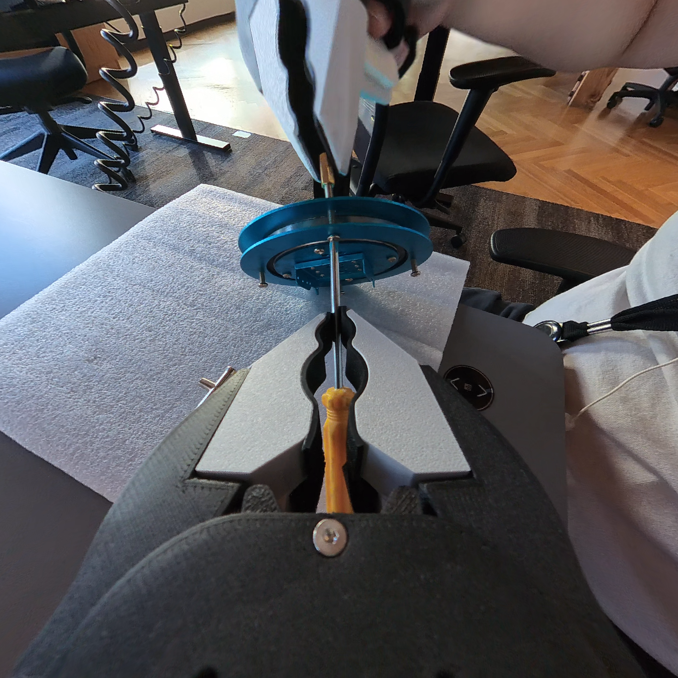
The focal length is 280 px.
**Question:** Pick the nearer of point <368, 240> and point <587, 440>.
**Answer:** point <368, 240>

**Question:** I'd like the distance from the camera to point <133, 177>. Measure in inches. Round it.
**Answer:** 62

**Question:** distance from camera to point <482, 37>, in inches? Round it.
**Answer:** 9

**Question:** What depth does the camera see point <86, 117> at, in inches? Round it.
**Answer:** 79

